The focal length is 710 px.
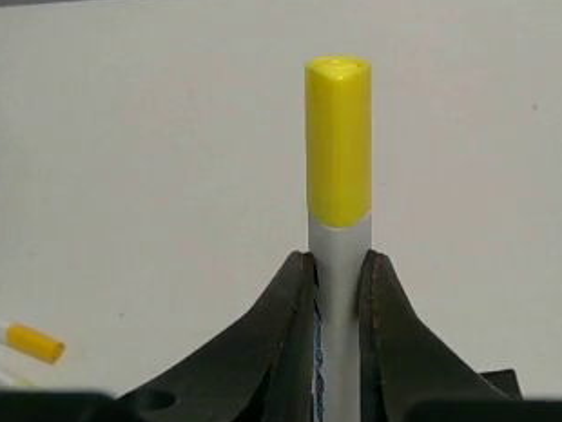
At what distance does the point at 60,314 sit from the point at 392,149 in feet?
0.75

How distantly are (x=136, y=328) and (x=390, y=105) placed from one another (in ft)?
0.74

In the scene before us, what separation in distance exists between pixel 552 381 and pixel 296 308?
29.6cm

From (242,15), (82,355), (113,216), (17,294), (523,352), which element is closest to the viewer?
(523,352)

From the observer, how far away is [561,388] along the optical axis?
35.8cm

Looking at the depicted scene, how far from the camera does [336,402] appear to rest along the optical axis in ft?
0.50

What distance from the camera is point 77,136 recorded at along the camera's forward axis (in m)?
0.51

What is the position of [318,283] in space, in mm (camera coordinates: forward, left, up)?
(144, -8, -15)

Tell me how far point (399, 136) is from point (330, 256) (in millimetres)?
352

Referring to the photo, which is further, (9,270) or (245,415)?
(9,270)

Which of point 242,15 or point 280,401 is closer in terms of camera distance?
point 280,401

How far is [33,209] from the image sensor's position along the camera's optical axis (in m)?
0.47

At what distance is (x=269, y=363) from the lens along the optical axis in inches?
3.55

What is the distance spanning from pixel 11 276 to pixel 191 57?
0.21m

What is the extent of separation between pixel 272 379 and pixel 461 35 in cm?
49.7

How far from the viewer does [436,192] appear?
44.6cm

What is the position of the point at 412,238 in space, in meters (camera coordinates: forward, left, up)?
(0.426, -0.080, -0.017)

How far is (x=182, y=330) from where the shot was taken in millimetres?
407

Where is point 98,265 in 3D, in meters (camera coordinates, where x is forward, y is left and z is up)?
(0.441, 0.107, -0.032)

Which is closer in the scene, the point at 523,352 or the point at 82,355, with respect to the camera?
the point at 523,352

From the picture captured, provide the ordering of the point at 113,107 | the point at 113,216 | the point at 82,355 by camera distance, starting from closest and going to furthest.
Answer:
1. the point at 82,355
2. the point at 113,216
3. the point at 113,107

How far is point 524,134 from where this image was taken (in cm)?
46.6

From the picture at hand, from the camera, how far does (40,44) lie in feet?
1.89
